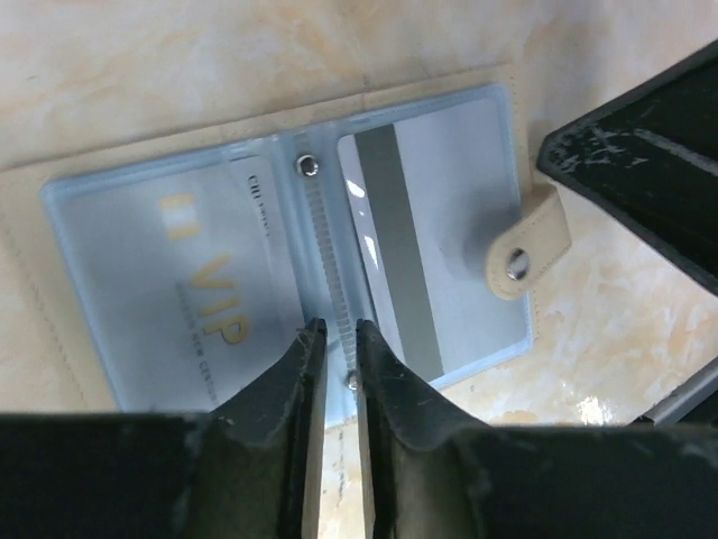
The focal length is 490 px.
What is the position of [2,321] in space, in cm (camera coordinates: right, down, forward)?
(-9.3, 1.4, 12.2)

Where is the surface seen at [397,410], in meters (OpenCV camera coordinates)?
(0.006, 0.023, 0.081)

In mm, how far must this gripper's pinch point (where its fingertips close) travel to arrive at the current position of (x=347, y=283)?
16

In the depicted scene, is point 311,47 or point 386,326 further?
point 386,326

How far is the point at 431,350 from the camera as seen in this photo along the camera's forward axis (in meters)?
0.169

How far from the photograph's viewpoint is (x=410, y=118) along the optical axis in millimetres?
149

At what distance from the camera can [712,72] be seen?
116 mm

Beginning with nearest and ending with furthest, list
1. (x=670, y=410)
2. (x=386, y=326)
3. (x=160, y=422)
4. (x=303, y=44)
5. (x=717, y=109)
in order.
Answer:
1. (x=160, y=422)
2. (x=717, y=109)
3. (x=303, y=44)
4. (x=386, y=326)
5. (x=670, y=410)

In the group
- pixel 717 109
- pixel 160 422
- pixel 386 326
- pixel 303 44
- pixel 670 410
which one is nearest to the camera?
pixel 160 422

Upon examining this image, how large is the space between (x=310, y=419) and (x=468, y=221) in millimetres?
101

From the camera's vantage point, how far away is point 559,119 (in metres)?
0.178

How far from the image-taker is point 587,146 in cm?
14.7

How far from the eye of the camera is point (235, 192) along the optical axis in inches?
5.36

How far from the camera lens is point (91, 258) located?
12.7cm

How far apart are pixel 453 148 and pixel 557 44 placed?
58 millimetres

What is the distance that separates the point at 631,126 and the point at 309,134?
8.9 cm

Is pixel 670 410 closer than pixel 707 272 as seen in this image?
No

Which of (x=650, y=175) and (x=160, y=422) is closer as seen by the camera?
(x=160, y=422)

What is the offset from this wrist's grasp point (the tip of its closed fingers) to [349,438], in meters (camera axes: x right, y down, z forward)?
(0.002, 0.040, 0.022)

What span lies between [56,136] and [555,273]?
174 millimetres

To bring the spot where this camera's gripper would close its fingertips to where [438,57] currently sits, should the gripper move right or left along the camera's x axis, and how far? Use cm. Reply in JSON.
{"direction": "right", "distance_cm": 3.1}

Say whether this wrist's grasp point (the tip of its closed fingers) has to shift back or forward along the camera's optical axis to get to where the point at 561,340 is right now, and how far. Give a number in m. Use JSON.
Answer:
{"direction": "forward", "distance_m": 0.052}

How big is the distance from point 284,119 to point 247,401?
0.086 meters

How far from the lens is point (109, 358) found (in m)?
0.133

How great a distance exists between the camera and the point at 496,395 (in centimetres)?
19.4

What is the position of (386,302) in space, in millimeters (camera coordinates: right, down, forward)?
(9, 11, 157)
